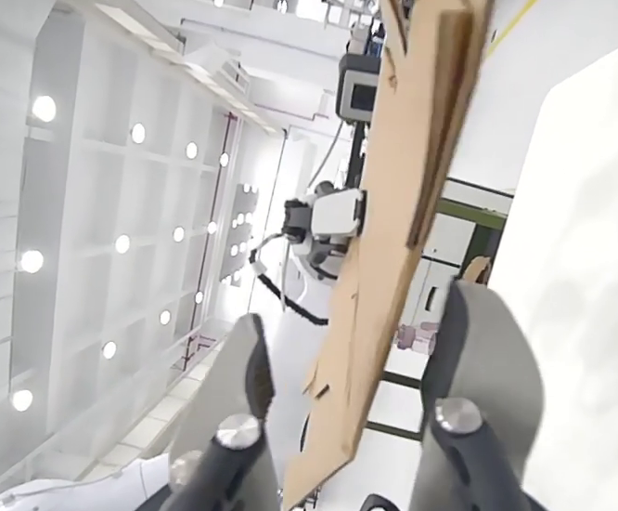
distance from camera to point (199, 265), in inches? Roughly 295.1 inches.
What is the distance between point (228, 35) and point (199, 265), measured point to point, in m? Roughly 3.485 metres.
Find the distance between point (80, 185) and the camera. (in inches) Roughly 200.0 inches.
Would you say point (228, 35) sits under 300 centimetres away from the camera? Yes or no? No.
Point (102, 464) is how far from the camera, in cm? Roughly 587.2 centimetres.
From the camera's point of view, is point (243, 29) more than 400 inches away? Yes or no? No.
